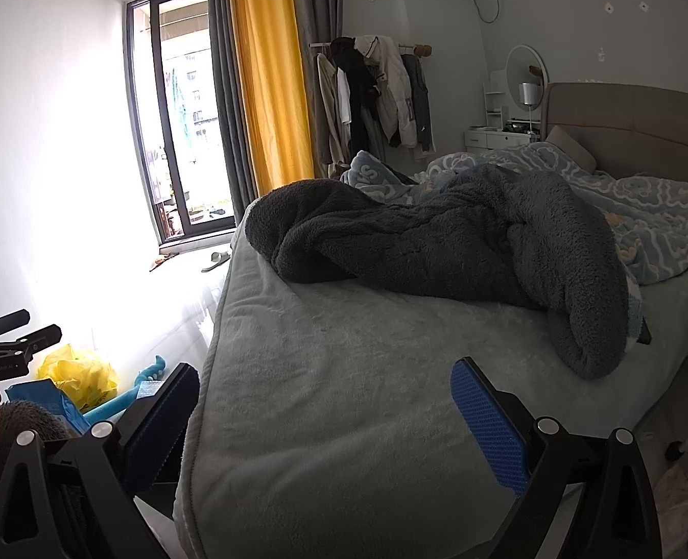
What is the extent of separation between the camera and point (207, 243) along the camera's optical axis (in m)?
2.278

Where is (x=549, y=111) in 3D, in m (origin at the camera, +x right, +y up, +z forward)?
(1.423, 1.117, 1.562)

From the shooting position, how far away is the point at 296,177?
2.128 meters

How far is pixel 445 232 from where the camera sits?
0.524m

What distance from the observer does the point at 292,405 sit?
1.008 feet

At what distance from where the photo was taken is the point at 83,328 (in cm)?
107.9

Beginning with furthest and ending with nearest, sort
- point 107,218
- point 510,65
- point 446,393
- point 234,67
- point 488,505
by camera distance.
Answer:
point 510,65
point 234,67
point 107,218
point 446,393
point 488,505

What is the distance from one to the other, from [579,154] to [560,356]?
5.310 ft

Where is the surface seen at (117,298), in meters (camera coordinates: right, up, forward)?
(-1.307, -0.119, 1.475)

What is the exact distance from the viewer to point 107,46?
4.170 ft

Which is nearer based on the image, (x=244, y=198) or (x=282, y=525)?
(x=282, y=525)

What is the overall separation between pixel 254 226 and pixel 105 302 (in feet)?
4.322

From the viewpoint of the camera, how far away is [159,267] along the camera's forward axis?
2.025 meters

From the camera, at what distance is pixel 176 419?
8.4 cm

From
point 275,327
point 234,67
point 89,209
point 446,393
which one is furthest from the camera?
point 234,67

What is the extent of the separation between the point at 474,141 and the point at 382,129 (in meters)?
0.818

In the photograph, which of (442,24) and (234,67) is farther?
(442,24)

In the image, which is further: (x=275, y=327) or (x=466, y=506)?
(x=275, y=327)

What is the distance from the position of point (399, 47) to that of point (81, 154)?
2243mm

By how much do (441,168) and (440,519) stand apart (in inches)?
45.75

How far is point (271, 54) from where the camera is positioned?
170.1 cm

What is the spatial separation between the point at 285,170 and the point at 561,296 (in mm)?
2041

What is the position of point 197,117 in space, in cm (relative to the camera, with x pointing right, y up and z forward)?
(-113.5, 127.6, 203.8)
